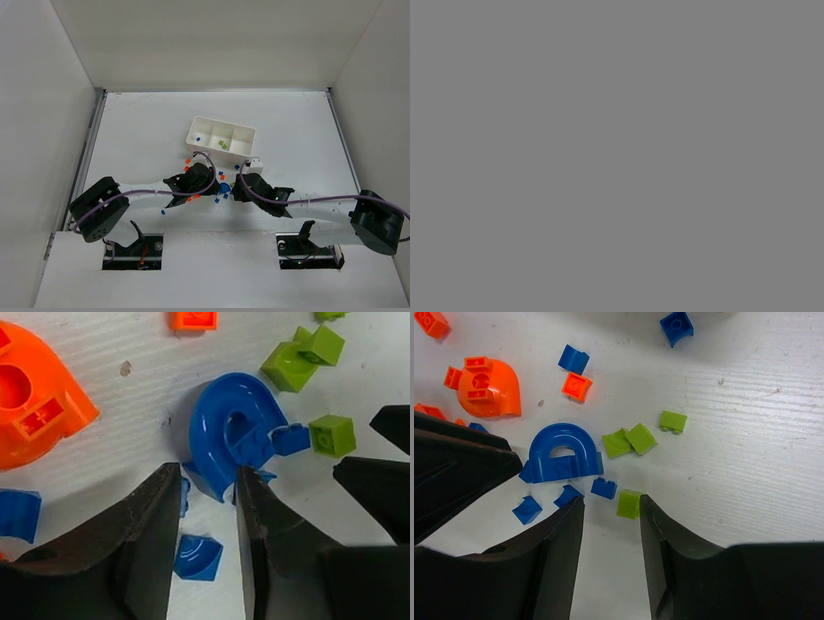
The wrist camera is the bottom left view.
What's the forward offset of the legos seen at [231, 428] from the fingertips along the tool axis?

3 cm forward.

